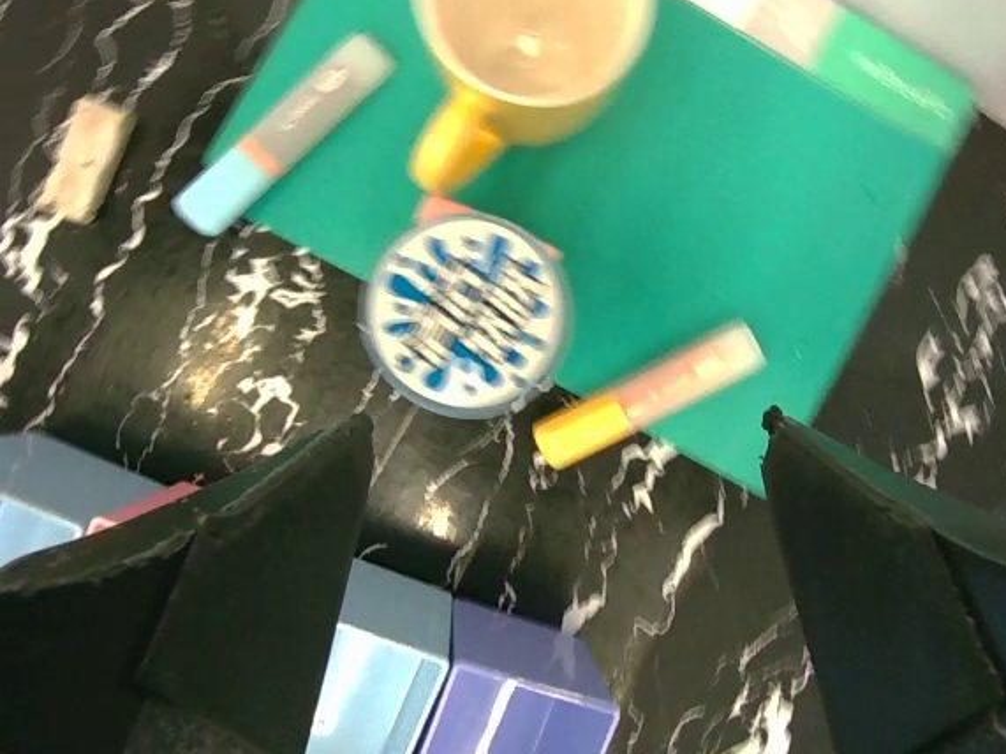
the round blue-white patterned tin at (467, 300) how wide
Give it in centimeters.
6.3 cm
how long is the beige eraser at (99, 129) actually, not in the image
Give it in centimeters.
5.6 cm
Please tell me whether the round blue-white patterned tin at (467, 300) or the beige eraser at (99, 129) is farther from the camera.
the beige eraser
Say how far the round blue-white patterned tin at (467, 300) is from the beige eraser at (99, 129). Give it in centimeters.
22.5 cm
